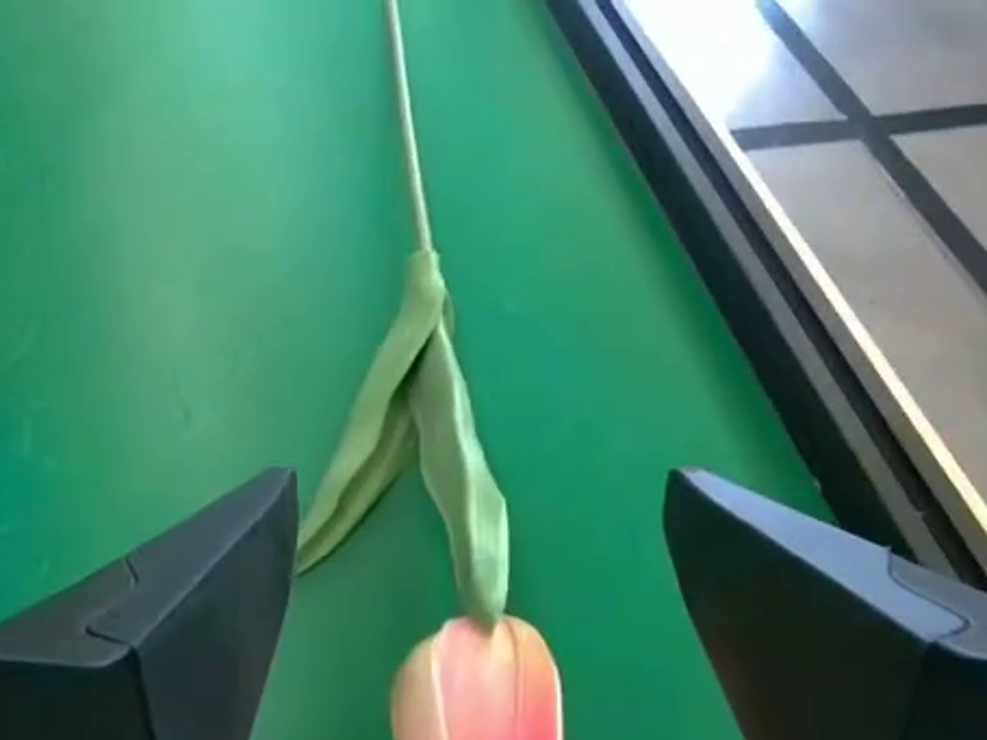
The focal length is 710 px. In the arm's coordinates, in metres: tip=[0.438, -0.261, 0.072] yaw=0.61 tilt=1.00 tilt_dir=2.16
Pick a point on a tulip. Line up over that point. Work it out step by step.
Tulip: at (476, 693)
Spot straight below the gripper: (480, 586)
Offset right in the image ≈ -0.001 m
Offset up in the image ≈ -0.019 m
Image right, in the arm's axes = (cos(yaw), sin(yaw)) = (cos(0.61), sin(0.61)) = (0.820, 0.573)
Image up, in the arm's axes = (-sin(yaw), cos(yaw)) = (-0.573, 0.820)
Move = offset right * image right + offset up * image up = -0.001 * (0.820, 0.573) + (-0.019) * (-0.573, 0.820) = (0.010, -0.016) m
Goal = tip + move = (0.438, -0.261) + (0.010, -0.016) = (0.448, -0.277) m
Length of the move = sqrt(0.010^2 + (-0.016)^2) = 0.019 m
Lined up to begin with (within 0.02 m)? 0.019 < 0.02, so yes
